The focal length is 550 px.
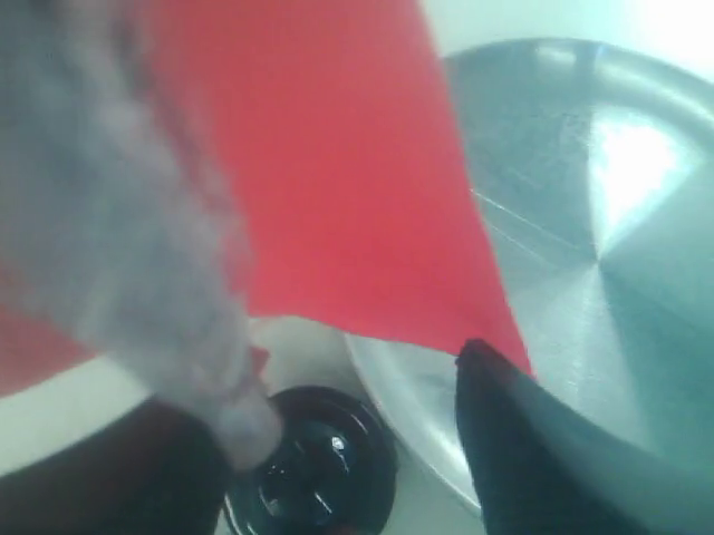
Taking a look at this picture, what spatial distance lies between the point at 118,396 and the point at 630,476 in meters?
0.217

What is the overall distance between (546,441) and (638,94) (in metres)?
0.300

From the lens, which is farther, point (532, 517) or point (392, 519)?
point (392, 519)

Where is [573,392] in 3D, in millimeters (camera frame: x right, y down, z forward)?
(95, 65, 239)

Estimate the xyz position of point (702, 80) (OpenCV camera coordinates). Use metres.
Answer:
(0.213, -0.100, 0.340)

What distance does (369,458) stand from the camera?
0.206 meters

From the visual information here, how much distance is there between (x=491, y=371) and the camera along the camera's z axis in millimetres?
97

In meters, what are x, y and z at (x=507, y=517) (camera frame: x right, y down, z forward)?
(0.023, 0.042, 0.085)

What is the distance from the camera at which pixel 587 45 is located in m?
0.344

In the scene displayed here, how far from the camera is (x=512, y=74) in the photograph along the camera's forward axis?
32.0 centimetres

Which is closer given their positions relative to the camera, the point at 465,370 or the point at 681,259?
the point at 465,370

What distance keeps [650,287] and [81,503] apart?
26.9cm

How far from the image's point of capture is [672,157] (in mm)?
301

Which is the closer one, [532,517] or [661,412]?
[532,517]

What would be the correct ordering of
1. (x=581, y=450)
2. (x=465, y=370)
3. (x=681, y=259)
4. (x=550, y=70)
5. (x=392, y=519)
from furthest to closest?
(x=550, y=70)
(x=681, y=259)
(x=392, y=519)
(x=465, y=370)
(x=581, y=450)

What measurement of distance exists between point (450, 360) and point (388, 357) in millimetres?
27

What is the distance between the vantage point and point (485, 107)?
312 millimetres

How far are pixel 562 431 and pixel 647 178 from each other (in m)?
0.259

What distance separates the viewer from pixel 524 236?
0.914ft

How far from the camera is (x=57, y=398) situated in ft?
0.759

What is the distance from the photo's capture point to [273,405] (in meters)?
0.222

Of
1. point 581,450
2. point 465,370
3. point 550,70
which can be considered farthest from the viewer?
point 550,70

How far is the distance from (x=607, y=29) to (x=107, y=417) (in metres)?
0.363
